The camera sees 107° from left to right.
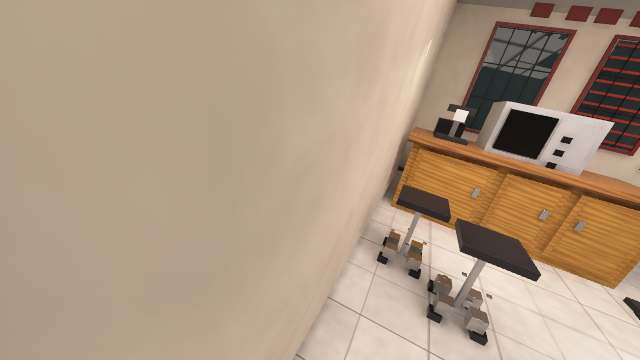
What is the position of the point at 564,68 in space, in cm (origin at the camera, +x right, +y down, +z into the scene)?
(335.4, -153.0, 327.6)

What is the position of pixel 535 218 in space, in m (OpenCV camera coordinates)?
(2.122, 0.379, 2.352)

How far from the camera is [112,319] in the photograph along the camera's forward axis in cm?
21.2

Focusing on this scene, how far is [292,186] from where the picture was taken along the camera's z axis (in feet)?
1.519

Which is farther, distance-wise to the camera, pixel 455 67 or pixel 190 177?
pixel 455 67

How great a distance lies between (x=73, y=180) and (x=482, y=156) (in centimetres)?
283.5

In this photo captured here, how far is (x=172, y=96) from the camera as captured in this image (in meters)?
0.193

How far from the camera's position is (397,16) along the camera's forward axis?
0.743 m

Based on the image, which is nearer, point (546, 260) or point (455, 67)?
point (546, 260)

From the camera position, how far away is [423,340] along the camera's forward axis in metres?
1.368

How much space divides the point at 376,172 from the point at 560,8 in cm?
384.7

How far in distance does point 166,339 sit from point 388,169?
2.437 meters

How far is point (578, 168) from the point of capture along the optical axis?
2.302 meters

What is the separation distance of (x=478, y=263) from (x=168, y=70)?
176.1cm

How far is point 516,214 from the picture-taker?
94.82 inches

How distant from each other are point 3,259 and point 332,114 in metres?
0.480

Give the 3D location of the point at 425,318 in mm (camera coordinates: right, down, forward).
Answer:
(668, 877, 1512)

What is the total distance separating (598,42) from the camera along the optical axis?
308.6cm

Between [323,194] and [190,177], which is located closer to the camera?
[190,177]

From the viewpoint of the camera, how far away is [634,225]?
2.073m

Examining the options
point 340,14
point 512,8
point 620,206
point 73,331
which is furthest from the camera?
point 512,8

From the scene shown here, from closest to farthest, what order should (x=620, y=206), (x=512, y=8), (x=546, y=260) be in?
1. (x=620, y=206)
2. (x=546, y=260)
3. (x=512, y=8)

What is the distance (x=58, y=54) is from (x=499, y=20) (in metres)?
4.800
